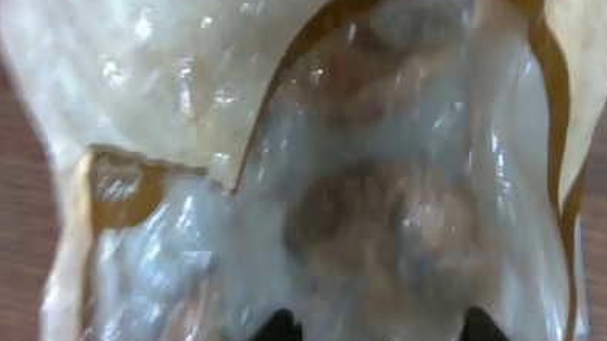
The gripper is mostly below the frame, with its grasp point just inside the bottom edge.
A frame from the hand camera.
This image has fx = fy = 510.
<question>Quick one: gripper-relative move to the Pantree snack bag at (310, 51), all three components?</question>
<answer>0.014 m to the left, 0.042 m up, 0.049 m forward.</answer>
